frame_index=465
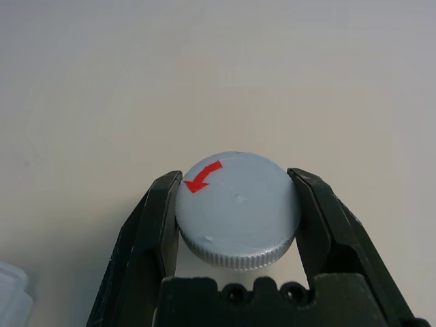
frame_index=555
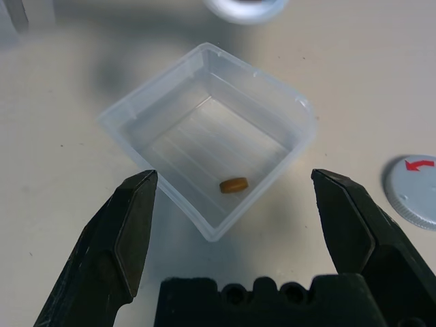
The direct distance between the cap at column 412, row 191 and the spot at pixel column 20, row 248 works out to 284 millimetres.
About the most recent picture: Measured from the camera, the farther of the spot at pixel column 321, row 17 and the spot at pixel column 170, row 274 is the spot at pixel column 321, row 17.
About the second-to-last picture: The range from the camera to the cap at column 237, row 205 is 105 millimetres.
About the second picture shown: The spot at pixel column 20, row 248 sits 193 millimetres from the camera.
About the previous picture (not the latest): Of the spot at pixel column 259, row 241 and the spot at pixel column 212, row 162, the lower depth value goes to the spot at pixel column 259, row 241.
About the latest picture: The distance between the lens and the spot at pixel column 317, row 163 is 208 millimetres.
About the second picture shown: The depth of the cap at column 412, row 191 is 186 millimetres.
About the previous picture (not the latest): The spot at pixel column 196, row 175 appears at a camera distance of 115 millimetres.
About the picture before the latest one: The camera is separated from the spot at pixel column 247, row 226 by 100 millimetres.
